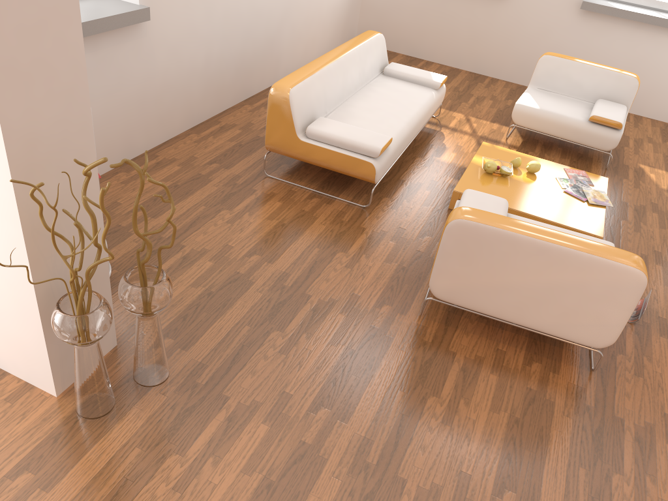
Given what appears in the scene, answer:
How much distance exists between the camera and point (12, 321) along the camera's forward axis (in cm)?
219

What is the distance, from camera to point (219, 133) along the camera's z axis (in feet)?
15.0

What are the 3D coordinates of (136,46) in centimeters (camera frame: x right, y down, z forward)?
(-126, -130, 370)

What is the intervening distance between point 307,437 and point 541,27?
565cm

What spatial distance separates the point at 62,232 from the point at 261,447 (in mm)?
1101

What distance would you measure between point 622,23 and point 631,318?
4102 millimetres

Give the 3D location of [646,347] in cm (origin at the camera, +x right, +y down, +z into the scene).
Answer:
(168, 52, 310)

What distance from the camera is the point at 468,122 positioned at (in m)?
5.48

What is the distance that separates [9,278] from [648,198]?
178 inches

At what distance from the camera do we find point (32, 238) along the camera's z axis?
1.93m

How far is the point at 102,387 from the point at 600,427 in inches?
83.9

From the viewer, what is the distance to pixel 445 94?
6.06 m

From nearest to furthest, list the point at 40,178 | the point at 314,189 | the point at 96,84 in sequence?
the point at 40,178
the point at 96,84
the point at 314,189

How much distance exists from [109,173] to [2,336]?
178cm

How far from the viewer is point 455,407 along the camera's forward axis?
257 cm

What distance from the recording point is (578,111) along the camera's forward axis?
16.7 feet

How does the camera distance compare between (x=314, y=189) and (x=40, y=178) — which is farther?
(x=314, y=189)

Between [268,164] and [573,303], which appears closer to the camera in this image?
[573,303]

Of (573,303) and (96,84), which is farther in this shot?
(96,84)

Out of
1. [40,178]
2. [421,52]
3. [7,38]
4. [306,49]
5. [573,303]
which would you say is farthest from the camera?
[421,52]

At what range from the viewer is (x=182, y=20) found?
4028 millimetres

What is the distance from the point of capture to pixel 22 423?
2.22 metres

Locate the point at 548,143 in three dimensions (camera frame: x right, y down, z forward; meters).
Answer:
(1.98, -0.99, 5.33)
